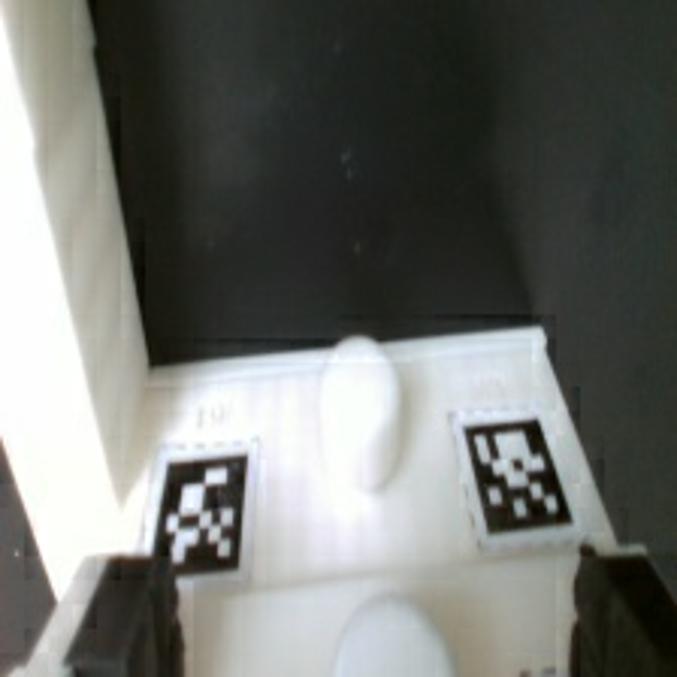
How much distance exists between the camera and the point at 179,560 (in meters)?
0.108

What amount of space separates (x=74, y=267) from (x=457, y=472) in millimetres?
89

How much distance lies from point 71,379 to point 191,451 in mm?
31

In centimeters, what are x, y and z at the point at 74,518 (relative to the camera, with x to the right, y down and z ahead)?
(-6.3, 2.4, 11.2)

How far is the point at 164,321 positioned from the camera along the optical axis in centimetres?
13.1

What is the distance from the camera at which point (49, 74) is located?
3.50 inches

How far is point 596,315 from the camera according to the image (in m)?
0.142

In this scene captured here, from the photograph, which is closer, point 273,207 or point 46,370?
point 46,370

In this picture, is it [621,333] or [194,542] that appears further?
[621,333]

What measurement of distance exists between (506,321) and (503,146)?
32mm

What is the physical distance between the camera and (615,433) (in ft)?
0.523

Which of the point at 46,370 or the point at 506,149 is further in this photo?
the point at 506,149

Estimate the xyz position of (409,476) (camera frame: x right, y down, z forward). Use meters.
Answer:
(0.016, 0.020, 0.118)

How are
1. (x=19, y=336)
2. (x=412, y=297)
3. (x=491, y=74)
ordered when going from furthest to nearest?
1. (x=412, y=297)
2. (x=491, y=74)
3. (x=19, y=336)

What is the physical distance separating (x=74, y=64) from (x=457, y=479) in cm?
9.9

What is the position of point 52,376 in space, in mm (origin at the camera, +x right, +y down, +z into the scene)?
(-59, 5, 98)

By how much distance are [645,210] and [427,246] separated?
60mm

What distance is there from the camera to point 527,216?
0.421 feet

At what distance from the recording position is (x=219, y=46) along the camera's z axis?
0.107 meters

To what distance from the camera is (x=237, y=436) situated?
0.124 m

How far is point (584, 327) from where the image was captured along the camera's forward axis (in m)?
0.143

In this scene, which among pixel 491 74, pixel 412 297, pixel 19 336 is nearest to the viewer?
pixel 19 336

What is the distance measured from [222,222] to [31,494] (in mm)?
55
